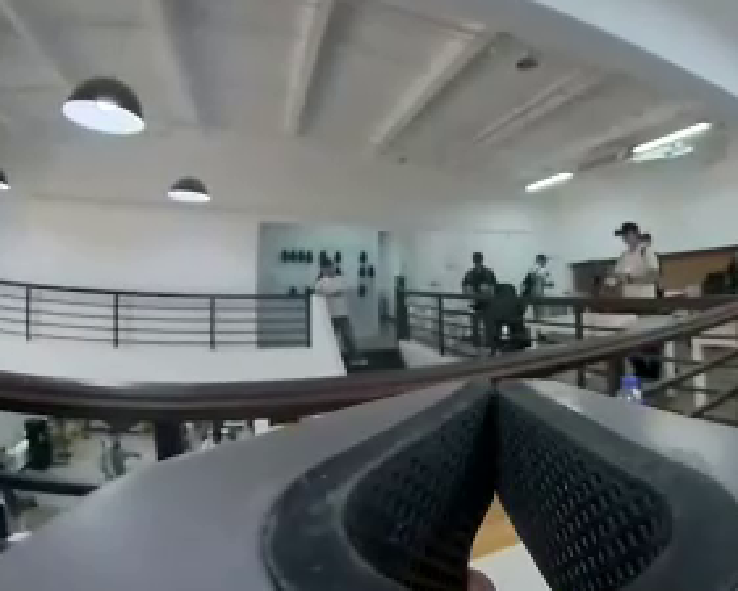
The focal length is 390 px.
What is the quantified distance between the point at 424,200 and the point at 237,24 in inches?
148.85

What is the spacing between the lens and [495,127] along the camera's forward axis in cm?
503.3

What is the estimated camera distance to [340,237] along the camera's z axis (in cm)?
614.0

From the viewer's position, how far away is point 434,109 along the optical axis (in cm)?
474.5

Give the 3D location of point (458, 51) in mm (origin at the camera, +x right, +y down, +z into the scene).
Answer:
(798, -2405, 3357)

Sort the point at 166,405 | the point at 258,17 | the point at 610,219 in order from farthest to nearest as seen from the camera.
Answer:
1. the point at 610,219
2. the point at 258,17
3. the point at 166,405

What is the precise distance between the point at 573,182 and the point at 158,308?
667.3 cm

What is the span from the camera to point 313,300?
19.804 feet

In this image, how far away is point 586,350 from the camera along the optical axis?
44.75 inches

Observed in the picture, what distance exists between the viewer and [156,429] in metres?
0.87

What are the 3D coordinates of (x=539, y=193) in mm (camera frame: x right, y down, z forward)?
(2804, -1639, 6000)

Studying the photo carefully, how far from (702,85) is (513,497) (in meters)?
2.30

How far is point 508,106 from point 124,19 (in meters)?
4.53

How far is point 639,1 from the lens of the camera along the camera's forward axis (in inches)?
46.43

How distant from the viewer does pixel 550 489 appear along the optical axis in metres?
0.09

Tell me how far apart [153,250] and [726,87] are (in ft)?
21.73

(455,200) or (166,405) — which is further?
(455,200)

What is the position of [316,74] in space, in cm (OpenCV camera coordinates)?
(-74.8, -258.7, 437.3)

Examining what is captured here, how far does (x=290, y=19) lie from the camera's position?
11.048ft

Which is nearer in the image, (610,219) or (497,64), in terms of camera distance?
(497,64)

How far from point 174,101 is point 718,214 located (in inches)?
294.18

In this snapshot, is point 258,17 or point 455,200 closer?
point 258,17

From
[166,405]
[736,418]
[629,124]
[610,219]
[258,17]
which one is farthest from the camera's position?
[610,219]
